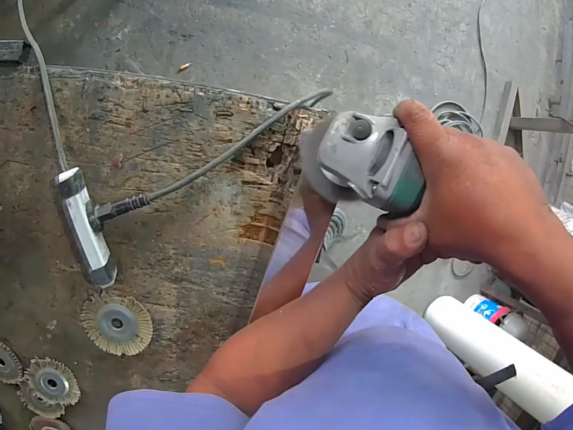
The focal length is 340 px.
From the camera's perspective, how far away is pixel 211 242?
0.377 metres

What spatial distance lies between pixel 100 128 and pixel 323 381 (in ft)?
1.093

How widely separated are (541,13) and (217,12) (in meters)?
1.882

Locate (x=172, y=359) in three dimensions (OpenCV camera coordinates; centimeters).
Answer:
(-15.6, 19.0, 40.0)

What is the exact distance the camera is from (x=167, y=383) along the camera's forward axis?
0.408 metres

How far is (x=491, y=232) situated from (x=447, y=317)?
56.66 inches

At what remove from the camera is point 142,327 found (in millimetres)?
367

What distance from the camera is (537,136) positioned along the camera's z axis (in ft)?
4.888

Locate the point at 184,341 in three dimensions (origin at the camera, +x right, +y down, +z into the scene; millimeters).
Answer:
(-135, 160, 399)

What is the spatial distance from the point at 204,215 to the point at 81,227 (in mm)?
137

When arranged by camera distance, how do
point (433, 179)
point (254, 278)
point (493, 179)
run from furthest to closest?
1. point (254, 278)
2. point (433, 179)
3. point (493, 179)

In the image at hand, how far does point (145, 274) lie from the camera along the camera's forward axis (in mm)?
363

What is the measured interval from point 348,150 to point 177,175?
7.48 inches

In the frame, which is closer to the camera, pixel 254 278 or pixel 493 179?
pixel 493 179

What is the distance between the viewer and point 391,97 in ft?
3.857

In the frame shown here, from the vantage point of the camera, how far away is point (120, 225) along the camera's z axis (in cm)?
34.0

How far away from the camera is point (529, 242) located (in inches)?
6.66

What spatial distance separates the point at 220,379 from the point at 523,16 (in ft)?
6.834

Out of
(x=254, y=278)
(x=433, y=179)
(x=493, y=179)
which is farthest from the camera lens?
(x=254, y=278)

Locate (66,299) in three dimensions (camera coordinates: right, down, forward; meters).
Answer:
(-0.275, 0.101, 0.340)

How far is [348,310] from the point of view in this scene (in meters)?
0.313
